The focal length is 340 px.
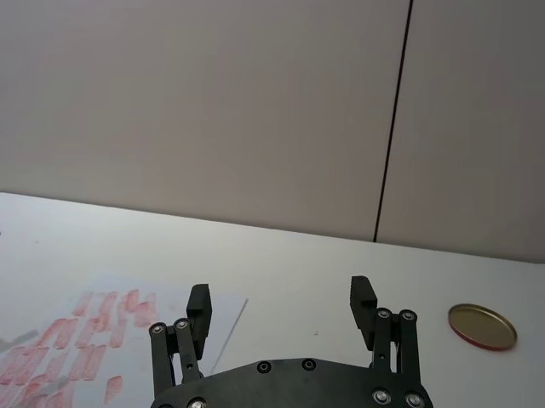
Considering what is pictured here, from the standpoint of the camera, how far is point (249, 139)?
537mm

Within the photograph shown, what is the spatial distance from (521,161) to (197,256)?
0.477 metres

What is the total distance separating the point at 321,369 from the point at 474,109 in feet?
1.529

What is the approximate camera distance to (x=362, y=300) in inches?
5.90

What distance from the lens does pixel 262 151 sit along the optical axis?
0.540 m

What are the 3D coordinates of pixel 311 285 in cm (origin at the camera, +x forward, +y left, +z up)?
(44.6, -5.3, -10.8)

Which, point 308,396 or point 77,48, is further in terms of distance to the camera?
point 77,48

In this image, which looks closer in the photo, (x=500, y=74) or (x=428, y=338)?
(x=428, y=338)

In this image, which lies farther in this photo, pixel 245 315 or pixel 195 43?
pixel 195 43

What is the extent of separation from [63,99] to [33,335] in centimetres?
41.2

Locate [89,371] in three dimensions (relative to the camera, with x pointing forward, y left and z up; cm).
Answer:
(32.1, 17.6, -16.3)

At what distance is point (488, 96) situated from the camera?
0.436 m

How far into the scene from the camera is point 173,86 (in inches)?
20.87

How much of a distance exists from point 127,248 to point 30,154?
0.327 metres

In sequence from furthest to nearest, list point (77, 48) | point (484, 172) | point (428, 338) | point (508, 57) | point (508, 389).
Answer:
point (77, 48) > point (484, 172) > point (508, 57) > point (428, 338) > point (508, 389)

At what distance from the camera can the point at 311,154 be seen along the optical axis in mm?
524

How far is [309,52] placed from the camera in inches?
18.33

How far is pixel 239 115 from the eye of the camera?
0.525 metres

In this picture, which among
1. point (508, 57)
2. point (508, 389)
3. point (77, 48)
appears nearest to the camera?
point (508, 389)

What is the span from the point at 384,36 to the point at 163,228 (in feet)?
1.464

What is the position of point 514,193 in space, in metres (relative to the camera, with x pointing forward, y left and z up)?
(0.476, -0.348, 0.016)

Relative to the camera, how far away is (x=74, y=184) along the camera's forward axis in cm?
65.5

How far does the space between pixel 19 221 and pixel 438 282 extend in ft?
2.253
